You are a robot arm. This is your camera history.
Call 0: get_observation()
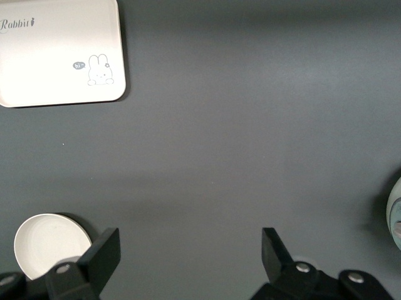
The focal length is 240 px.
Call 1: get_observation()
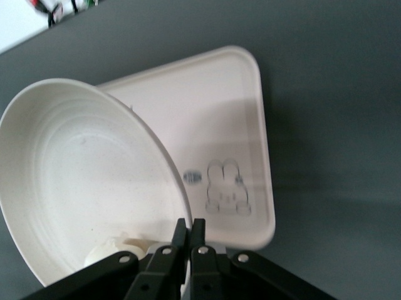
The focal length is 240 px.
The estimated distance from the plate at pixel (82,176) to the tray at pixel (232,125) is 15.9 centimeters.
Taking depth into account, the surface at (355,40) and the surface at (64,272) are 34.0 centimeters apart.
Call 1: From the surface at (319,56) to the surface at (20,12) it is 50.3 centimeters.
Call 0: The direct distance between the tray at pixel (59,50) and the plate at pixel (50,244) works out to 46.2 centimeters.
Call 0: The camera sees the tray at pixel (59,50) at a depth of 51.8 centimeters.
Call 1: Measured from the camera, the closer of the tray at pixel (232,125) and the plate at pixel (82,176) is the plate.
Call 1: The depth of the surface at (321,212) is 24.2 centimeters.
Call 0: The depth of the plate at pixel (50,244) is 59.6 centimeters.
